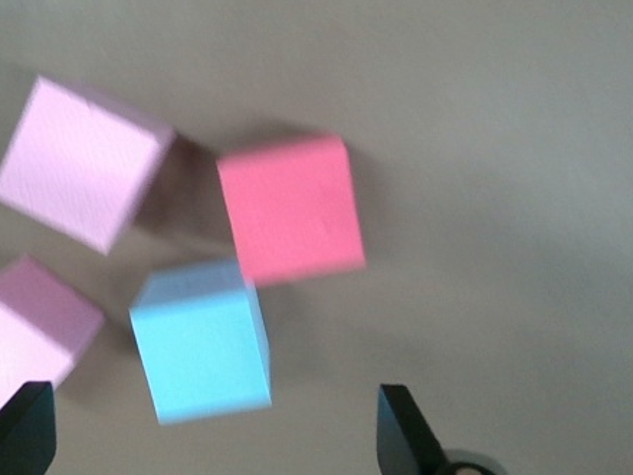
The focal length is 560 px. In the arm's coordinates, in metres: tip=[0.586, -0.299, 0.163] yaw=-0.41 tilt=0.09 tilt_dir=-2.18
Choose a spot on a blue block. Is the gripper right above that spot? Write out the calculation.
Blue block: pixel (196, 314)
Spot straight below the gripper: (233, 290)
Offset right in the image ≈ -0.018 m
Offset up in the image ≈ -0.011 m
Image right, in the arm's axes = (cos(yaw), sin(yaw)) = (cos(-0.41), sin(-0.41)) = (0.917, -0.399)
Image up, in the arm's axes = (-sin(yaw), cos(yaw)) = (0.399, 0.917)
Move = offset right × image right + offset up × image up = -0.018 × (0.917, -0.399) + (-0.011) × (0.399, 0.917) = (-0.021, -0.003) m
New position = tip + move = (0.586, -0.299) + (-0.021, -0.003) = (0.565, -0.302) m
Length of the move = √((-0.021)² + (-0.003)²) = 0.021 m
Lined up (within 0.02 m)? 0.021 ≥ 0.02, so no
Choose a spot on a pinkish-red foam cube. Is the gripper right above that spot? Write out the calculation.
Pinkish-red foam cube: pixel (289, 195)
Spot straight below the gripper: (233, 290)
Offset right in the image ≈ 0.029 m
Offset up in the image ≈ 0.047 m
Image right, in the arm's axes = (cos(yaw), sin(yaw)) = (cos(-0.41), sin(-0.41)) = (0.917, -0.399)
Image up, in the arm's axes = (-sin(yaw), cos(yaw)) = (0.399, 0.917)
Move = offset right × image right + offset up × image up = 0.029 × (0.917, -0.399) + 0.047 × (0.399, 0.917) = (0.045, 0.032) m
New position = tip + move = (0.586, -0.299) + (0.045, 0.032) = (0.631, -0.267) m
Length of the move = √(0.045² + 0.032²) = 0.055 m
Lined up (within 0.02 m)? 0.055 ≥ 0.02, so no
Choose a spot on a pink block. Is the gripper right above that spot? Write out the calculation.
Pink block: pixel (23, 327)
Spot straight below the gripper: (233, 290)
Offset right in the image ≈ -0.107 m
Offset up in the image ≈ -0.018 m
Image right, in the arm's axes = (cos(yaw), sin(yaw)) = (cos(-0.41), sin(-0.41)) = (0.917, -0.399)
Image up, in the arm's axes = (-sin(yaw), cos(yaw)) = (0.399, 0.917)
Move = offset right × image right + offset up × image up = -0.107 × (0.917, -0.399) + (-0.018) × (0.399, 0.917) = (-0.105, 0.026) m
New position = tip + move = (0.586, -0.299) + (-0.105, 0.026) = (0.481, -0.273) m
Length of the move = √((-0.105)² + 0.026²) = 0.108 m
Lined up (within 0.02 m)? 0.108 ≥ 0.02, so no
